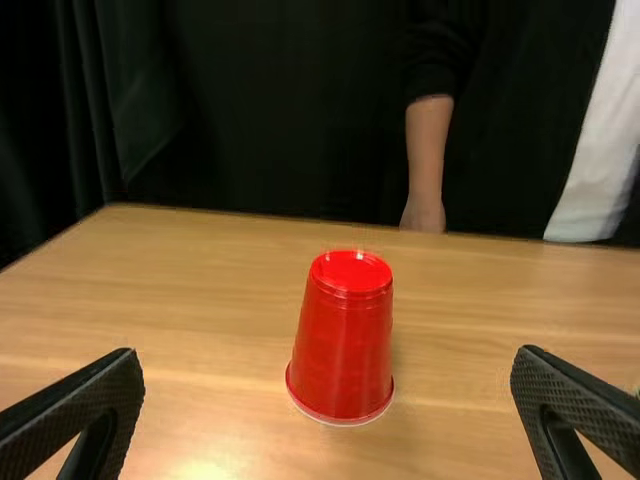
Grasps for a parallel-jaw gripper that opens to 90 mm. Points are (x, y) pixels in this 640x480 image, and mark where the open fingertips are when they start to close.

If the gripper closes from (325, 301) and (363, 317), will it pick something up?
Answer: No

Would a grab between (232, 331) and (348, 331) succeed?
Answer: No

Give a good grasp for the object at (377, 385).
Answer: [[289, 304], [406, 319]]

